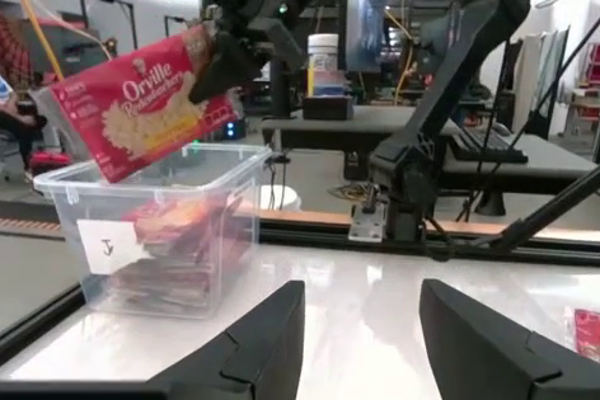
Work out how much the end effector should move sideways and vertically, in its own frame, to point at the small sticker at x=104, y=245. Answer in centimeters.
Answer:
In the tool frame, pointing the fingers straight at the small sticker at x=104, y=245 calls for a shift of 23.5 centimeters left and 9.7 centimeters down.
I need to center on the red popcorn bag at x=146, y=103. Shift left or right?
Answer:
My answer: left.
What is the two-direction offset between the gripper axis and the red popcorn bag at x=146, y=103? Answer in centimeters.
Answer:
It's 18.7 centimeters left and 3.8 centimeters up in the gripper's frame.
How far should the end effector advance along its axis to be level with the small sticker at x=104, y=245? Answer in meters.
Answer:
0.284 meters from the fingertips.
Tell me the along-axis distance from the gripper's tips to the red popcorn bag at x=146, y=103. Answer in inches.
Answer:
12.6 inches in the pointing direction.
